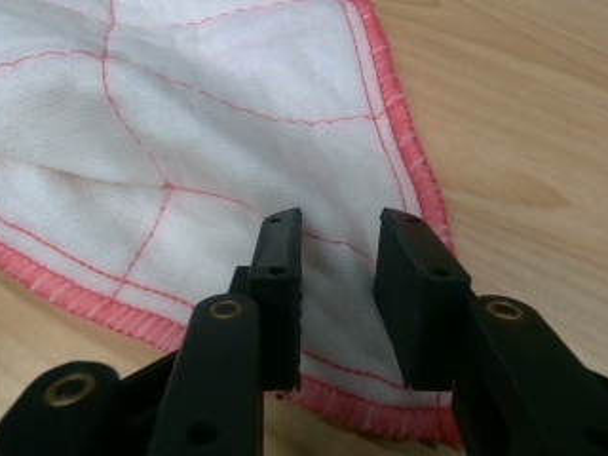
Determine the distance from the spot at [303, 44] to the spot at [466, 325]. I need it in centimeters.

About 11.5 centimeters apart.

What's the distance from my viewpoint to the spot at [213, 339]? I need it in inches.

About 2.4 inches from the camera.

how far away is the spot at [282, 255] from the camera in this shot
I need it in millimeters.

About 78 millimeters.

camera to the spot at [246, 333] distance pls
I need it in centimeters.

That's 6.3 centimeters.

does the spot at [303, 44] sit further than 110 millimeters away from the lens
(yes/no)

Yes.

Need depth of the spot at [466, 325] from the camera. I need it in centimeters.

7.1 centimeters or so.

